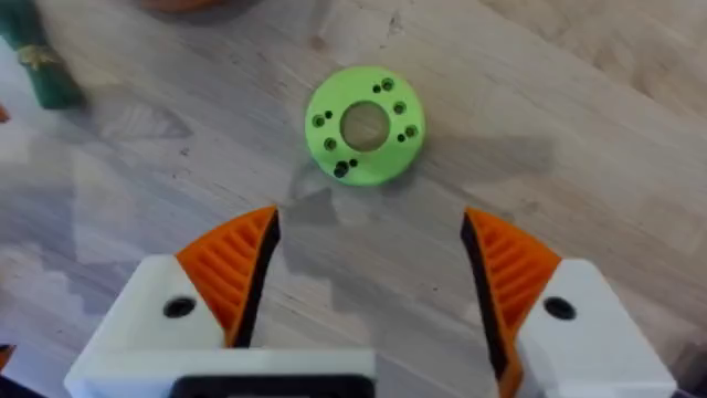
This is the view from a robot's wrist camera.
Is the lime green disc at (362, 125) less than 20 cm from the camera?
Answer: no
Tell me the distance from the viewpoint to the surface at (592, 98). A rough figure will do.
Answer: about 31 cm
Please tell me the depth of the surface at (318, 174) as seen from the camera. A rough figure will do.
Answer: about 32 cm
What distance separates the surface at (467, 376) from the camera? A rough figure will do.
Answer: about 33 cm
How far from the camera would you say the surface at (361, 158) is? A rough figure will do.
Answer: about 30 cm
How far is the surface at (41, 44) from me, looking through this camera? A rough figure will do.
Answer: about 31 cm
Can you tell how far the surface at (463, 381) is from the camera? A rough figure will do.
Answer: about 33 cm
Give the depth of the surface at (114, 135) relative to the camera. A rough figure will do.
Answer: about 32 cm
